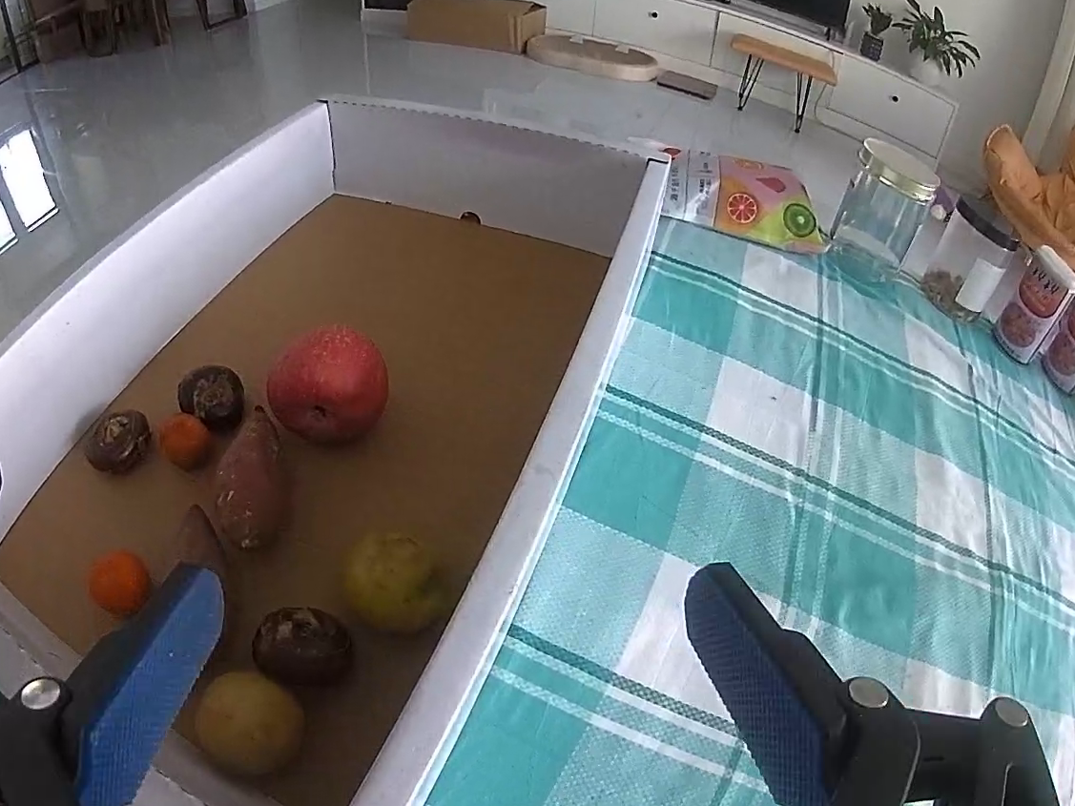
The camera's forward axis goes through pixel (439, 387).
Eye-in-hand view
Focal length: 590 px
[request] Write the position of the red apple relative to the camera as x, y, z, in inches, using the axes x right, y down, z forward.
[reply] -2.5, -0.4, 11.9
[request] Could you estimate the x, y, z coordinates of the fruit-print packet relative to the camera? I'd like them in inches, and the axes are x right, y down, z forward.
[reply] 11.5, -7.6, 19.0
